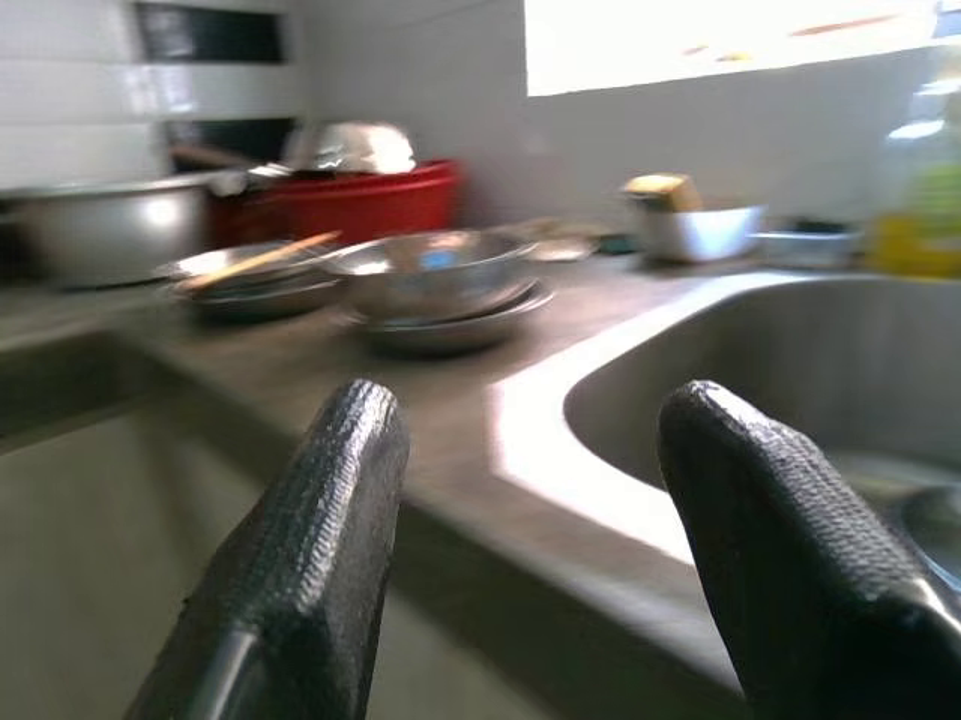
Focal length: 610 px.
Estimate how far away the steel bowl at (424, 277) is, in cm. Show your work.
Actual size ≈ 12.4 cm
Endpoints: (345, 286), (526, 266)
Size in the image = √((526 − 345)² + (286 − 266)²) = 182 px
Depth = focal length × actual size / size in the image = 610 × 12.4 / 182 = 41.6 cm
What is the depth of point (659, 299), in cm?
53.2
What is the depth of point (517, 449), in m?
0.294
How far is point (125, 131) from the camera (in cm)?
104.4
